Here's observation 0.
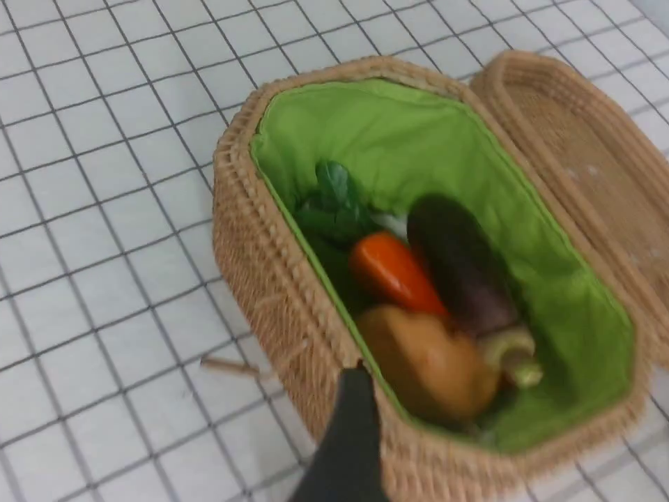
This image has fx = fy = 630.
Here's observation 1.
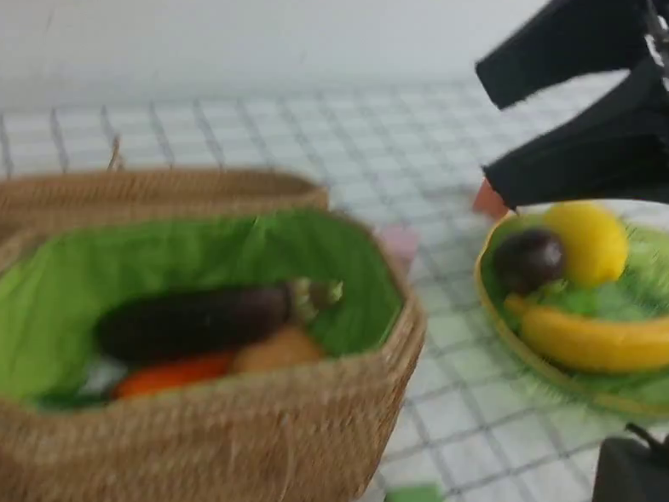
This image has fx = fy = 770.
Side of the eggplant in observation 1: left.
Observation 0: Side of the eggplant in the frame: right.
